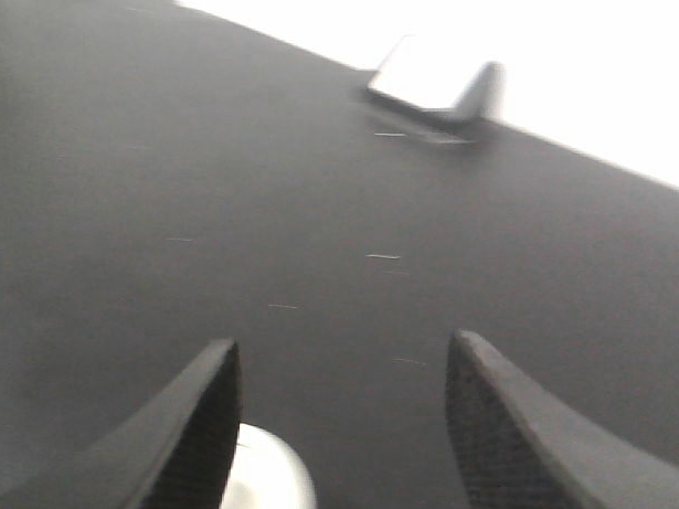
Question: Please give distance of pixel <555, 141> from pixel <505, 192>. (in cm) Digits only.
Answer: 14.2

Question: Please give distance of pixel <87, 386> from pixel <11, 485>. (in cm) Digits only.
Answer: 6.6

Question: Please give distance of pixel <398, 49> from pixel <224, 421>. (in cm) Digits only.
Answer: 64.3

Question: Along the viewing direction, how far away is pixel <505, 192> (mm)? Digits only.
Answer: 550

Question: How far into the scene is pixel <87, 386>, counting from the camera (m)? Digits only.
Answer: 0.346

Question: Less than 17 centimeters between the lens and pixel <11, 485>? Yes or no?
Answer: No

